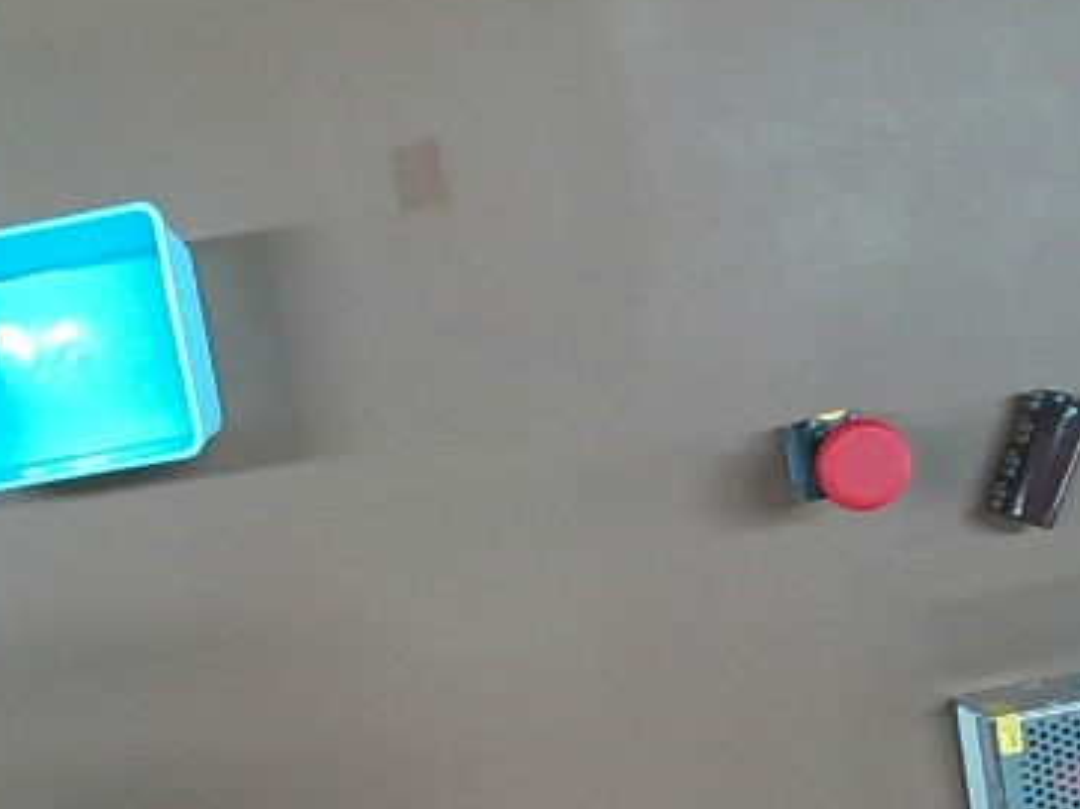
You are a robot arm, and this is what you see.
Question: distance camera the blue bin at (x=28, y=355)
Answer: It's about 22.2in away.

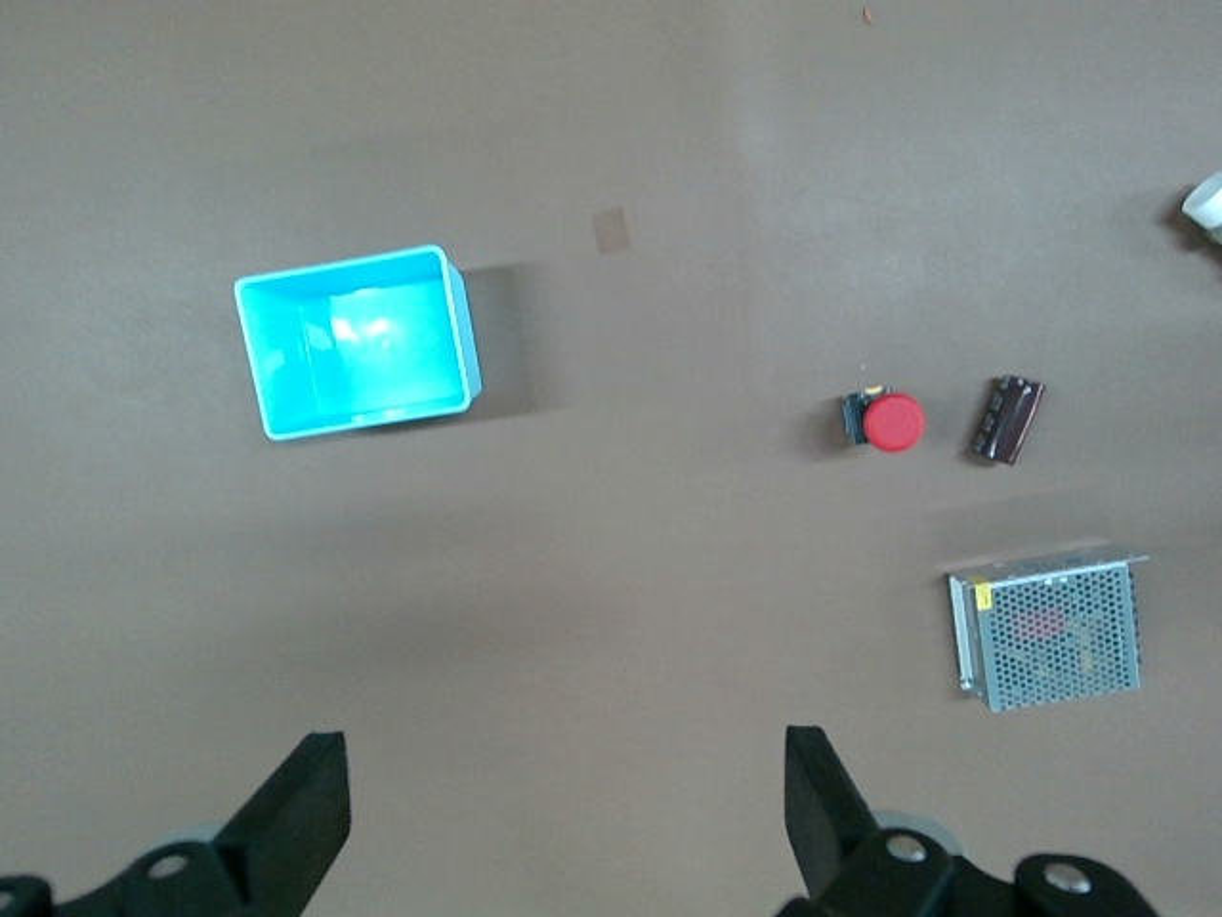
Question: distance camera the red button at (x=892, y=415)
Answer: It's about 18.7in away.

